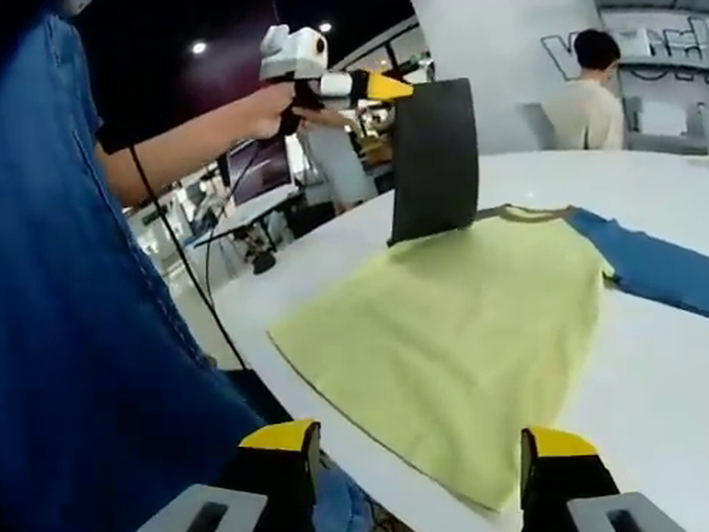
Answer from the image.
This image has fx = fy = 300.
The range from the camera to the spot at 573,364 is 0.168 m.
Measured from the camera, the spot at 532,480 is 0.058 m away.
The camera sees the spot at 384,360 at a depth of 0.264 m.
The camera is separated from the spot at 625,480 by 0.079 m.
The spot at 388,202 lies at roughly 0.870 m from the camera.
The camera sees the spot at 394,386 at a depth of 0.230 m.
